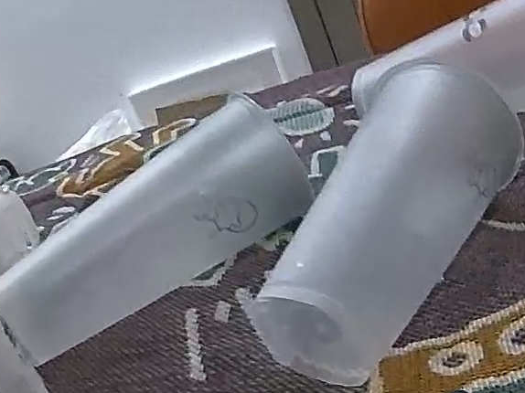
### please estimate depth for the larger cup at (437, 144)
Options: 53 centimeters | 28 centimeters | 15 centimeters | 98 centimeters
28 centimeters

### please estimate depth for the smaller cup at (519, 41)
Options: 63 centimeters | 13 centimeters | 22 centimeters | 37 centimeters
37 centimeters

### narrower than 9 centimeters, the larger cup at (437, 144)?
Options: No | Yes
Yes

